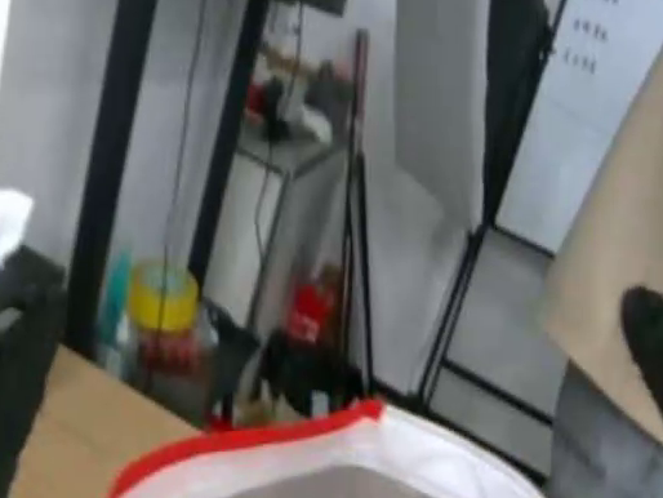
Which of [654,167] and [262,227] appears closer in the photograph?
[654,167]

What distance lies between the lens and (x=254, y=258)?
1.864 m

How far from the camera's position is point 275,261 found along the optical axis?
2.005 meters

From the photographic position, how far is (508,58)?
1.526 m

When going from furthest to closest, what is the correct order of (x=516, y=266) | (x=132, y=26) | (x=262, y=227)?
(x=516, y=266), (x=262, y=227), (x=132, y=26)

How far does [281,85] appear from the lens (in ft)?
6.753

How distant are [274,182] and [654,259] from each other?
1.128 m

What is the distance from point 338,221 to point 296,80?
0.762m

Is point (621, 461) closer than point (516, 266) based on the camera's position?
Yes

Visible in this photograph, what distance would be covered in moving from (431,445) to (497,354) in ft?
8.234

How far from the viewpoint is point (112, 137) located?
2.916 feet

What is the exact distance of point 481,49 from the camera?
1421 mm

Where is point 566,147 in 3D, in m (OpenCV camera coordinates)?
(0.855, -0.275, 2.363)

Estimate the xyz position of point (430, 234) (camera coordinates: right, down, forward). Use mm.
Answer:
(417, -46, 2733)

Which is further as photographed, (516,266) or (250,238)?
(516,266)

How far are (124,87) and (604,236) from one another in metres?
0.718

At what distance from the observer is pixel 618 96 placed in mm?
2299

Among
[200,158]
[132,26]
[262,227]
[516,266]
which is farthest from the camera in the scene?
[516,266]

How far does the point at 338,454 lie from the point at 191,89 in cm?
97.7

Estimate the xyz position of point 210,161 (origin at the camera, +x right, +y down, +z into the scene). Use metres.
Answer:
(-0.269, -0.144, 1.392)

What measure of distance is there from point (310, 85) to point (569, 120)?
945mm

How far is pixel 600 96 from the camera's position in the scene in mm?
2309

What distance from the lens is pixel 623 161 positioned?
966 millimetres
